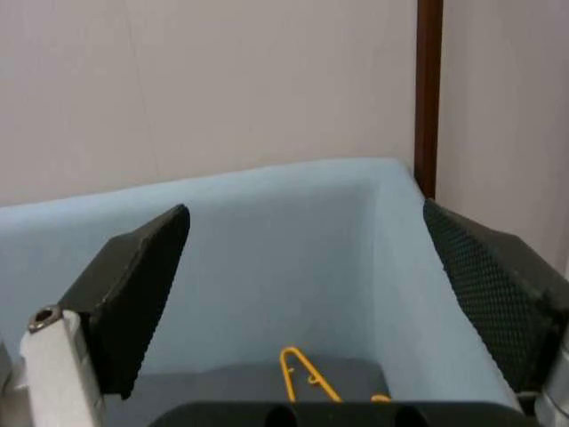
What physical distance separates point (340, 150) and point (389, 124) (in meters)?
0.127

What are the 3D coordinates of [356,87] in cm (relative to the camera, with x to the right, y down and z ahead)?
(18.2, -22.9, 69.2)

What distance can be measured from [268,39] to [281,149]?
0.198 m

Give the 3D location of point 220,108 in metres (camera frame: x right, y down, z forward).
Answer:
(-0.155, -0.203, 0.740)

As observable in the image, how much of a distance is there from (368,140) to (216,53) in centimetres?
40.8

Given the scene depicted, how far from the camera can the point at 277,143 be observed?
2.432 ft

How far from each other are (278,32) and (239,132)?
0.671 ft

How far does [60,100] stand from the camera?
2.496 feet

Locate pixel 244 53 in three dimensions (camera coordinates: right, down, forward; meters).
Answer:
(-0.089, -0.293, 0.701)

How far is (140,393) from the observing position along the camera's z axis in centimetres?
73.7

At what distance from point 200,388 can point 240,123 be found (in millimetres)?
513

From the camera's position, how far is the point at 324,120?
2.348 feet

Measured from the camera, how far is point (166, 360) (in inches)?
30.89

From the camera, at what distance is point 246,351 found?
77.1 cm

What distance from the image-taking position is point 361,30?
665 mm

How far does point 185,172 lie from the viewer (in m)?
0.788

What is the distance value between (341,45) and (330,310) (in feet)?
1.591

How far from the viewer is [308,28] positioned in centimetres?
67.7
